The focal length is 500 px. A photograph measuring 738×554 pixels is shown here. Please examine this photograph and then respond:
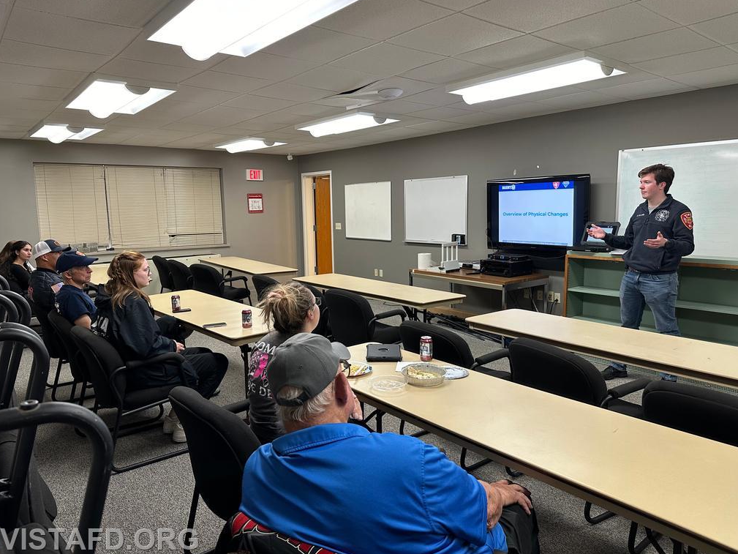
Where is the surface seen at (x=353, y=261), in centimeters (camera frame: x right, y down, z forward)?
(-26, -26, 848)

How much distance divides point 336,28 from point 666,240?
9.48 ft

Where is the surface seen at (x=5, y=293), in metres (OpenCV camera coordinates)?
(-1.39, 0.06, 1.90)

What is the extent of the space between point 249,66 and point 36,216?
513 cm

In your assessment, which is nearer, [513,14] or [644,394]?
[644,394]

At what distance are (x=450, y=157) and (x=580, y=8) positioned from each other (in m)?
4.07

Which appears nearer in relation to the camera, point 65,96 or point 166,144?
point 65,96

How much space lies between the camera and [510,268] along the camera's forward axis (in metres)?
5.50

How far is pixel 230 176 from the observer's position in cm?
853

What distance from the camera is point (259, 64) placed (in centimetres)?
341

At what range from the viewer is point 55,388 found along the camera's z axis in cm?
412

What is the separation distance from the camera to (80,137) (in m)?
6.33

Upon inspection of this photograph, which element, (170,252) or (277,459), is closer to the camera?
(277,459)

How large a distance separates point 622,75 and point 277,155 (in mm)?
6332

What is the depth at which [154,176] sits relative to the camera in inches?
310

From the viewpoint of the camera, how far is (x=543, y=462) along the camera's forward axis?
147cm

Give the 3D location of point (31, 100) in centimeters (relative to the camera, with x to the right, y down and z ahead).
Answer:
(-299, -156, 440)

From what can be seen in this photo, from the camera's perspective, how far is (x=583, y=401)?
2.24 metres

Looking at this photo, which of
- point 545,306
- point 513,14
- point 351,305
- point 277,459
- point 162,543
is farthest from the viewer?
point 545,306

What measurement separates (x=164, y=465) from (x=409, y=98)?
11.7ft

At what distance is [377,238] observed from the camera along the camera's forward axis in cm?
793

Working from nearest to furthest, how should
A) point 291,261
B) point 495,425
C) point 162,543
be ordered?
1. point 495,425
2. point 162,543
3. point 291,261

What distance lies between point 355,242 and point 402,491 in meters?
7.43
